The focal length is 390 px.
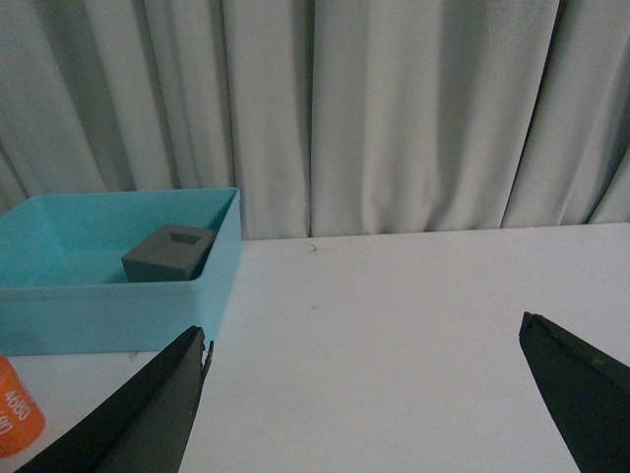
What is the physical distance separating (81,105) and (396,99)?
0.416 metres

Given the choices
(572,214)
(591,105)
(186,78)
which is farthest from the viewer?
(572,214)

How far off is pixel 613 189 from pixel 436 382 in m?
0.453

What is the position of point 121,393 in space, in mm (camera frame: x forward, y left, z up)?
(74, 37, -29)

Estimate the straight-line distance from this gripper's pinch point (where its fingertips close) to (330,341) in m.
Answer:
0.362

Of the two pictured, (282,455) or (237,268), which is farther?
(237,268)

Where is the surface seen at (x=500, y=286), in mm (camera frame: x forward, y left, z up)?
(530, -252, -61)

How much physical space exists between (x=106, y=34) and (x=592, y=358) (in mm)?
540

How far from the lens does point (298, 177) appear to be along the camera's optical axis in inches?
22.35

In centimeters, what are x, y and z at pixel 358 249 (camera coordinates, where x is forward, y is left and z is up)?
(61.1, -6.8, -1.3)

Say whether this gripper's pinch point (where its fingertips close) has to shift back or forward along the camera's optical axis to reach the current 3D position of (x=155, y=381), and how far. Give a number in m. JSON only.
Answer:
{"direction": "back", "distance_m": 0.023}

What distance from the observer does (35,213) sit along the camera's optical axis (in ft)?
1.833

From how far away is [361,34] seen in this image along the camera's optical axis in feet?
1.489

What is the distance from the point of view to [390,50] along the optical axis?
1.555 feet

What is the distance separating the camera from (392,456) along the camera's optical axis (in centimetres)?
33.6

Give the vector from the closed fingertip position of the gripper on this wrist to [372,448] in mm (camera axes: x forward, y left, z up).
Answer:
(242, -42, -160)

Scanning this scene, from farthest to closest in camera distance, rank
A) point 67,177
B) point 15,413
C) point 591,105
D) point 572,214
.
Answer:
point 572,214
point 67,177
point 591,105
point 15,413

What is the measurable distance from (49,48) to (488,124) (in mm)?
563

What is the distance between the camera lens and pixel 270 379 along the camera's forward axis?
16.04 inches

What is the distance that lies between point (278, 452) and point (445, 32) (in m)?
0.501

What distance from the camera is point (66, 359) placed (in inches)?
17.29

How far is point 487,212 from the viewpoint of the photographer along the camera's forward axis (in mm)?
618

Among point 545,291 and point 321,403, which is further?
point 545,291

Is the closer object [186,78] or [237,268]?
[186,78]

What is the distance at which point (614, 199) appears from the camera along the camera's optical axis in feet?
2.008

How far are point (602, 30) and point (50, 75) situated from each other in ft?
2.199

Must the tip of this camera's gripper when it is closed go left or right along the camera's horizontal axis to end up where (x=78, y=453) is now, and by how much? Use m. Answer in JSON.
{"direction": "left", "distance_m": 0.045}
